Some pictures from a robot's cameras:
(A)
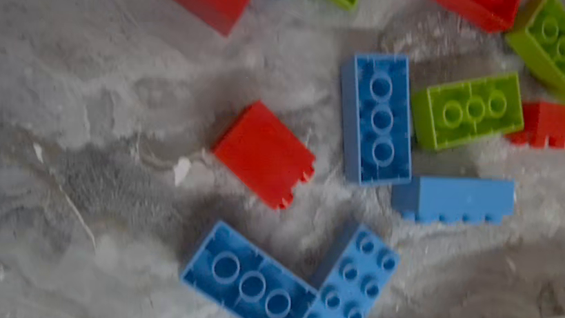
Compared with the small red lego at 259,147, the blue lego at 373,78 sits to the right in the photo.
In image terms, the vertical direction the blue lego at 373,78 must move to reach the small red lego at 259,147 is down.
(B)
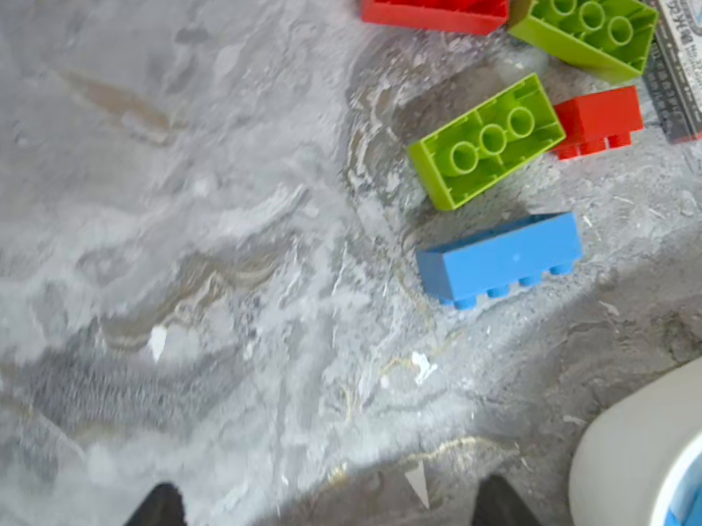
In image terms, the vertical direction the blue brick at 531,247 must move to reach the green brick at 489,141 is up.
